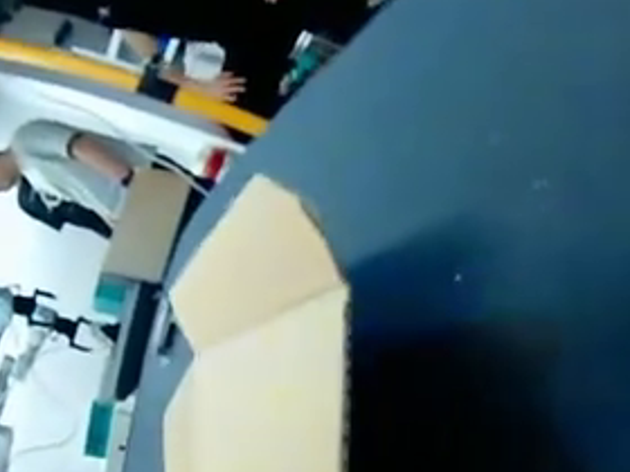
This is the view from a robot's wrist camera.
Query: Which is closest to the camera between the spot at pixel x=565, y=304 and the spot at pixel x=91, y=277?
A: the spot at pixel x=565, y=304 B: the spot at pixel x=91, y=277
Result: A
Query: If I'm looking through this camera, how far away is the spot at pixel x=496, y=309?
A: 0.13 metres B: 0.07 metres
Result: A
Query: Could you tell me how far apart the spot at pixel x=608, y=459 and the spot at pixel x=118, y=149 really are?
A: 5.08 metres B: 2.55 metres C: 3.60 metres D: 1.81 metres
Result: D
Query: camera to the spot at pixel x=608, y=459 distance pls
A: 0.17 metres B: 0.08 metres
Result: B
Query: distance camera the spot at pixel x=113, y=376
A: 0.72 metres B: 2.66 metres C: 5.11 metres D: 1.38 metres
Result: D
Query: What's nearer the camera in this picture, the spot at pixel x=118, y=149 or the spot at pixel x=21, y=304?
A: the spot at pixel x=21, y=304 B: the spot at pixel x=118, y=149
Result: A
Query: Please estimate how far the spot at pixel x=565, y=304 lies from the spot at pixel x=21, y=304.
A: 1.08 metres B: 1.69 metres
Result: B
